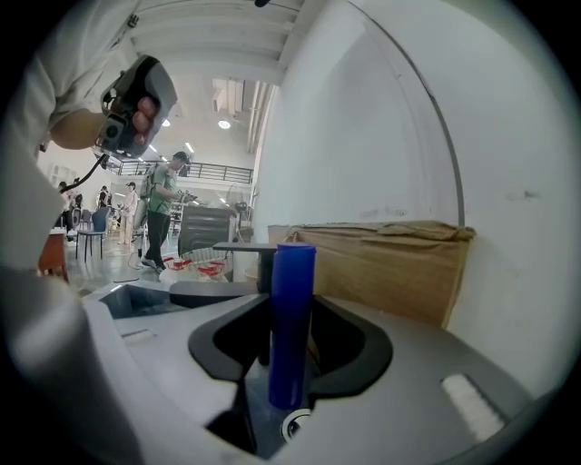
<question>5 inches: is the point at (342, 116) farther than that from the camera? Reply YES or NO.</question>
<answer>YES</answer>
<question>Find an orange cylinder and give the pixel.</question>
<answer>no orange cylinder in this image</answer>
<question>Which object lies further away from the lens, the point at (408, 141) or the point at (241, 213)?</question>
<answer>the point at (241, 213)</answer>
<question>Nearer to camera: the point at (360, 120), or the blue cylinder?</question>
<answer>the blue cylinder</answer>
